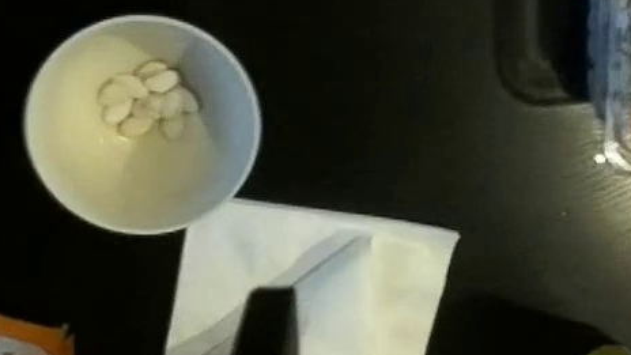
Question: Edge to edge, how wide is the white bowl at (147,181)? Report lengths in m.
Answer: 0.117

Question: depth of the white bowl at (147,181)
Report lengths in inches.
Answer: 21.6

